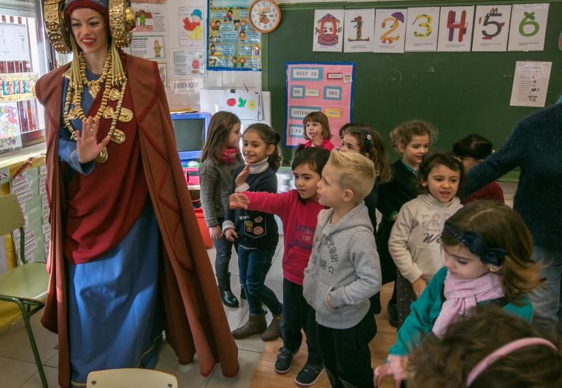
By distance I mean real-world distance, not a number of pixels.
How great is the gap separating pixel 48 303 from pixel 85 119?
2.88ft

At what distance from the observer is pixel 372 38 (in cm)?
351

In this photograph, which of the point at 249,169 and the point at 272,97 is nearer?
the point at 249,169

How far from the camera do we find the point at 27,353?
248 centimetres

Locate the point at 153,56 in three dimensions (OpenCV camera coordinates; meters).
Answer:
(-1.10, -1.19, 3.97)

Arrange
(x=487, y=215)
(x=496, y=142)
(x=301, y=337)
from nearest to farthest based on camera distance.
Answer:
(x=487, y=215)
(x=301, y=337)
(x=496, y=142)

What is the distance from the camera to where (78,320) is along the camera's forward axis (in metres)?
2.03

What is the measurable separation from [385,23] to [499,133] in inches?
47.7

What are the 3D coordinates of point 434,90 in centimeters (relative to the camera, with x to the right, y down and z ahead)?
(118, -80, 351)

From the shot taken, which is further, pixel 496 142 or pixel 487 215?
pixel 496 142

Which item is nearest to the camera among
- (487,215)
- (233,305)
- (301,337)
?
(487,215)

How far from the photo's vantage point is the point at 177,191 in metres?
2.01

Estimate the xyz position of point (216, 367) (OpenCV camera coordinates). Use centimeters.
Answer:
(-32, 87, 232)

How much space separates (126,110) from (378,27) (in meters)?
2.31

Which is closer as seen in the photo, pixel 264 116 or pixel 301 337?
pixel 301 337

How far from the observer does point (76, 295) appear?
200cm

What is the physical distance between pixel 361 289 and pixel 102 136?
1.18 meters

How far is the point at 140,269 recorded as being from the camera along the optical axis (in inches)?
80.5

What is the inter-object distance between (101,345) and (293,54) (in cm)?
262

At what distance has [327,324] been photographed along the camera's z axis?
5.66ft

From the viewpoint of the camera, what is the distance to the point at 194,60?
4.03 metres

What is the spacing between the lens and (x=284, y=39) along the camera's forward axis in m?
3.71

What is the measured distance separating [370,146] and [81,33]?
1.54 meters
